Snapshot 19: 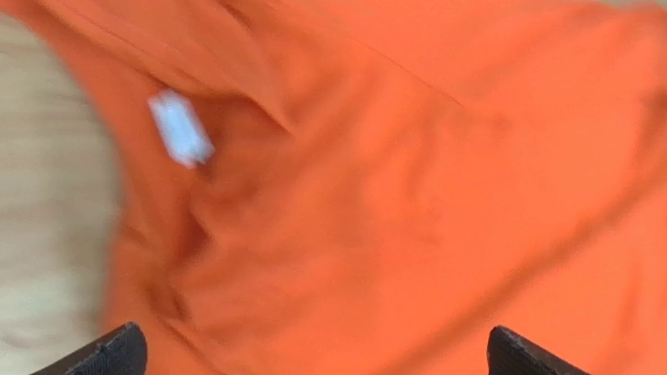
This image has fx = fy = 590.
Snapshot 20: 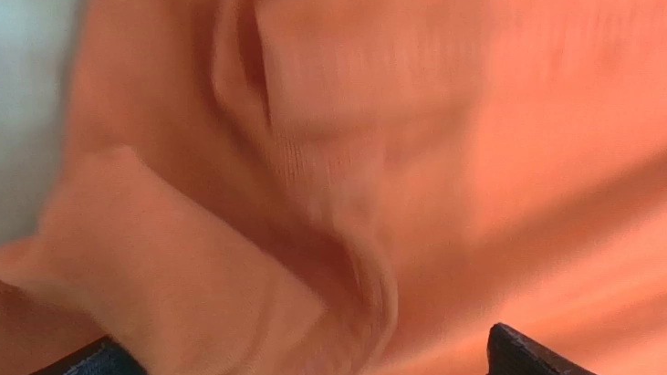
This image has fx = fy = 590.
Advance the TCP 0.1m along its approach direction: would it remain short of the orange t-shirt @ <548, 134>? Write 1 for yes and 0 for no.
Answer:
0
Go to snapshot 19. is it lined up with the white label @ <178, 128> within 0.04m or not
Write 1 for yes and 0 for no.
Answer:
0
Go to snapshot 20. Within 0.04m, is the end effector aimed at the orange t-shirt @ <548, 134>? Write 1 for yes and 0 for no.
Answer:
0
